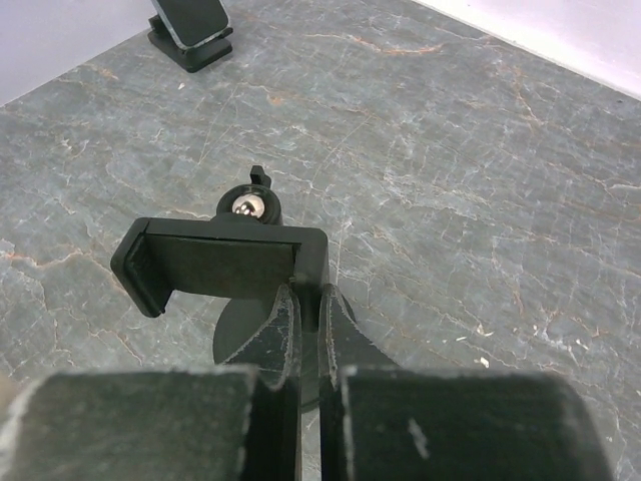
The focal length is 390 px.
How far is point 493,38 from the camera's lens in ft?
1.609

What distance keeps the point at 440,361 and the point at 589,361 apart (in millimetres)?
110

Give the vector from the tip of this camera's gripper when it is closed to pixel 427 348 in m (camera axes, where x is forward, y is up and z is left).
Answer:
(0.153, -0.062, -0.086)

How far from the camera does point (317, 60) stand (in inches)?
19.35

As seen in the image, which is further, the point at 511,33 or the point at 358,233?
the point at 511,33

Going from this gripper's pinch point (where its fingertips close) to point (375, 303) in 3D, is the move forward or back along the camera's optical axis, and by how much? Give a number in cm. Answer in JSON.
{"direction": "forward", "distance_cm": 17.5}

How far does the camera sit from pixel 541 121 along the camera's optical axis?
0.413 meters

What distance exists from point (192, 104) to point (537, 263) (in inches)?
15.96

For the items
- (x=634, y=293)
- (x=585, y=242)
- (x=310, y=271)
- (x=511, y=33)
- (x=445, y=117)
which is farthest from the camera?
(x=511, y=33)

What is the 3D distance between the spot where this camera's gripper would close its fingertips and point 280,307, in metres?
0.031

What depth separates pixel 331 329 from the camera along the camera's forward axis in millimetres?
101

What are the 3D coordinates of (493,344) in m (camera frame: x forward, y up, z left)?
(0.300, -0.079, -0.134)

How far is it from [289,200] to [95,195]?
205mm

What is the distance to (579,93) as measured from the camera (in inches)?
16.95

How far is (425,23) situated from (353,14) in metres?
0.100

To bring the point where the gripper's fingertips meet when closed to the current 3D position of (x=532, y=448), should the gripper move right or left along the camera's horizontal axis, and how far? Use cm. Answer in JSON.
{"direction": "right", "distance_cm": 1.9}

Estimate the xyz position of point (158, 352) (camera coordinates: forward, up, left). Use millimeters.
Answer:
(315, -89, 129)

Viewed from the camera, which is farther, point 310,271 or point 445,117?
point 445,117

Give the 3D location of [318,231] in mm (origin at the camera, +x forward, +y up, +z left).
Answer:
(138, 3, 0)

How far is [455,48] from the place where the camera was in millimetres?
485

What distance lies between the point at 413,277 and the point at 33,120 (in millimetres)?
482

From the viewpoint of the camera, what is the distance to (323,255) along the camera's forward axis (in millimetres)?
134

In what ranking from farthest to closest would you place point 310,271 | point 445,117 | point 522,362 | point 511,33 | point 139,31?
point 139,31 > point 511,33 > point 445,117 > point 522,362 > point 310,271

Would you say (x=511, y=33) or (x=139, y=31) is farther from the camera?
(x=139, y=31)

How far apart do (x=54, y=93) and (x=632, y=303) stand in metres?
0.661

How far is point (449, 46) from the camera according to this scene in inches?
19.18

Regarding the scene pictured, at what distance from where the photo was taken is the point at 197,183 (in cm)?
40.2
